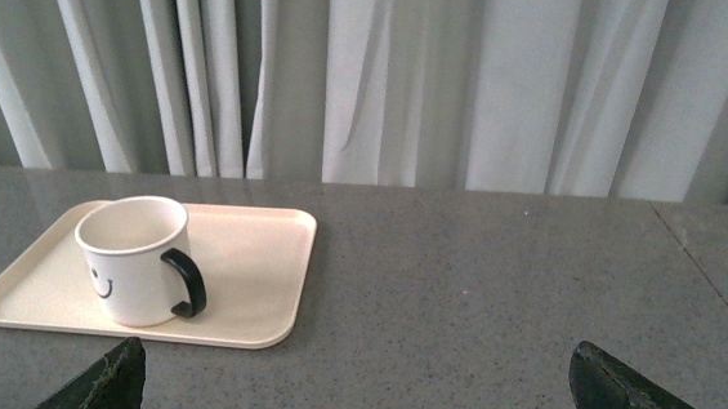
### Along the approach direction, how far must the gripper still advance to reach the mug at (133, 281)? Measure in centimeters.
That'd be 27.9 cm.

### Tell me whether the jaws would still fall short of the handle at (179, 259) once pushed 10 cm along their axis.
Yes

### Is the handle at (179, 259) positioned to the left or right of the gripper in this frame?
Left, no doubt.

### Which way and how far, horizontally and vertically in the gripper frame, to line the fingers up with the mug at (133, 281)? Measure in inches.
Move 6.4 in left and 7.0 in down.

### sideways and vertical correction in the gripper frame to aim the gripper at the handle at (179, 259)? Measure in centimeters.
You'd move 12.3 cm left and 15.9 cm down.

